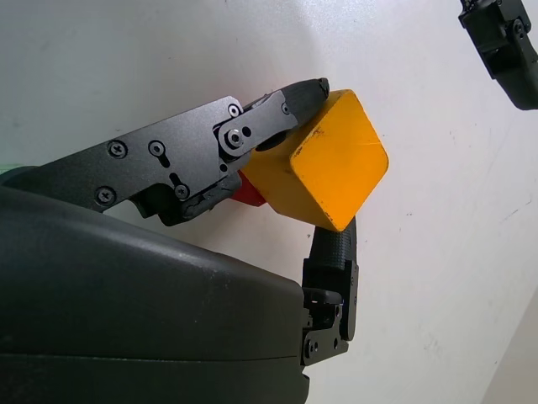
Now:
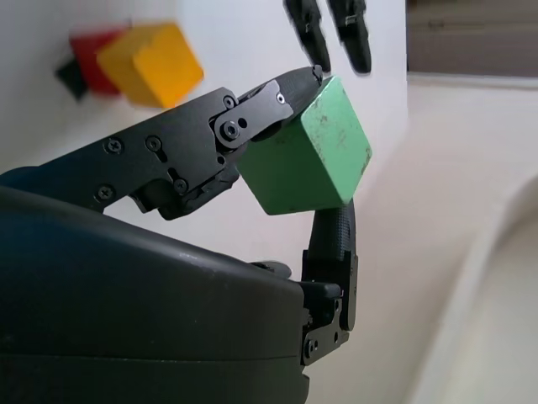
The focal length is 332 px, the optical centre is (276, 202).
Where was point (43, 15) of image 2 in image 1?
[161, 116]
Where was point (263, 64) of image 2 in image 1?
[416, 109]
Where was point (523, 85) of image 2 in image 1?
out of view
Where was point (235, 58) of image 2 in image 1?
[383, 110]
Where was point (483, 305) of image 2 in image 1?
out of view
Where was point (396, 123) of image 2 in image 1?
out of view
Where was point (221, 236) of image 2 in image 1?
[380, 339]
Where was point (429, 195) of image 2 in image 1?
out of view
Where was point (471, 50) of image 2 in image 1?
out of view
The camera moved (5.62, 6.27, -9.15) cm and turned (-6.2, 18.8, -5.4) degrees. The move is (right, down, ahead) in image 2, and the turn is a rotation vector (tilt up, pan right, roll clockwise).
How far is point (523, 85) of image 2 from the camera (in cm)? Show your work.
Match in image 1: out of view, so can't triangulate
Depth by eye ≈ 103.6 cm
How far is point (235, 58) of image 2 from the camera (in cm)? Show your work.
Match in image 1: (383, 110)
Lens distortion: small
Corrected for the turn = (383, 110) rotated by (6.2, -18.8, 5.4) degrees = (282, 81)
Shift in x = 282 − 235 = 47 px
Pixels from centre = 282 − 276 = 6 px
Depth = (focal length × move right − pixels from centre × move ahead) / shift = (332 × 5.62 − 6 × (-9.15)) / 47 = (1865.84 − (-54.9)) / 47 = 1920.74 / 47 = 40.9 cm
